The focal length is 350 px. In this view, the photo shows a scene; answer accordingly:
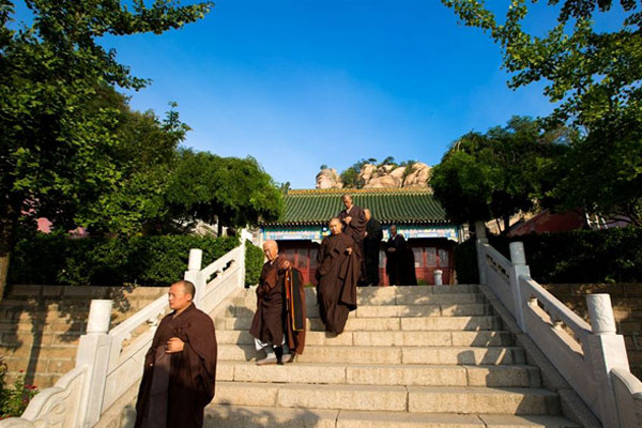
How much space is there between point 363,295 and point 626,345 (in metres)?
4.43

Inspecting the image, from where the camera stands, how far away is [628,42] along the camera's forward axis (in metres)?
4.33

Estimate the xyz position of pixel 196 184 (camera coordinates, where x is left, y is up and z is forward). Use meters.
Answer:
(2.90, 0.68, 8.25)

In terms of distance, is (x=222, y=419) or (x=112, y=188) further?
(x=112, y=188)

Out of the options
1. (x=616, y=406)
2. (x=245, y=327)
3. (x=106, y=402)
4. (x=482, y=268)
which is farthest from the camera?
(x=482, y=268)

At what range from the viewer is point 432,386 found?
3.87 metres

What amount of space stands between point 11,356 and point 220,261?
183 inches

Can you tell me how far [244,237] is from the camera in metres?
8.50

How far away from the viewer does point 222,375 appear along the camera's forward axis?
14.0ft

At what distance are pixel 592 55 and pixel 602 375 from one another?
3927 millimetres

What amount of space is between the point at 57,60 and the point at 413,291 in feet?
20.5

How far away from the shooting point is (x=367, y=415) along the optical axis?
135 inches

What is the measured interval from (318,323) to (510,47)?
15.7 feet

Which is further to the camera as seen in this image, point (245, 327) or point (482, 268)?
point (482, 268)

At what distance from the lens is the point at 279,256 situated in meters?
4.80

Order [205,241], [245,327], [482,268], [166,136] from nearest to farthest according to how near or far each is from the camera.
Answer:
[245,327] < [482,268] < [205,241] < [166,136]

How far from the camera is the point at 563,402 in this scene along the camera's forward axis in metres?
3.37

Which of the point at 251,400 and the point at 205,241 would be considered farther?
the point at 205,241

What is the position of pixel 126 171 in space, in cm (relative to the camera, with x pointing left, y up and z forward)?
(327, 71, 597)

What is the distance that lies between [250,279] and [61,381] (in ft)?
16.5

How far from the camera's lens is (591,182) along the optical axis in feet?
15.4

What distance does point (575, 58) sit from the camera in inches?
175

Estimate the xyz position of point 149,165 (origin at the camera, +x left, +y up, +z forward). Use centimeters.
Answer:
(544, 154, 1125)
